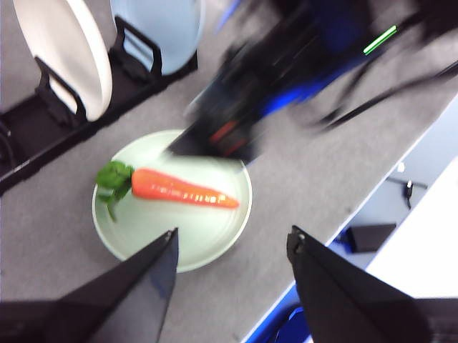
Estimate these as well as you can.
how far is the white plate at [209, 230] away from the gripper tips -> About 30cm.
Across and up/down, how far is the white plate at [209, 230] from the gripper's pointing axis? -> 3cm left and 14cm down.
